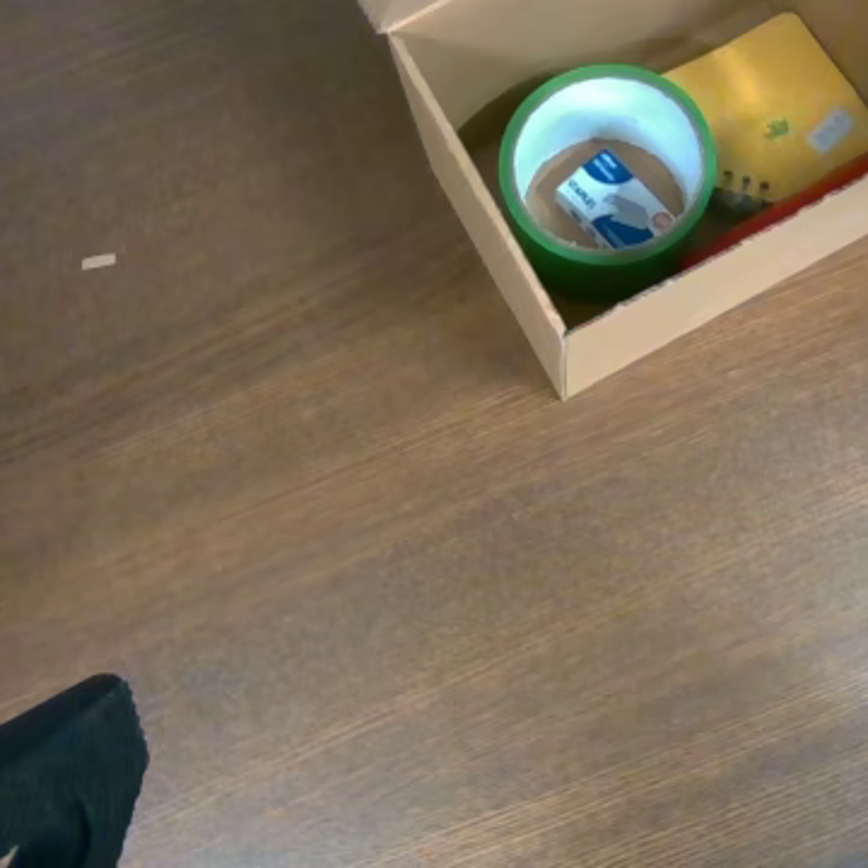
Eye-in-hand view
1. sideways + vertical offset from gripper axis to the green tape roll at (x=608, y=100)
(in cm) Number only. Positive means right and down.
3, -5
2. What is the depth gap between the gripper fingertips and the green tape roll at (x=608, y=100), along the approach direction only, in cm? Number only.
31
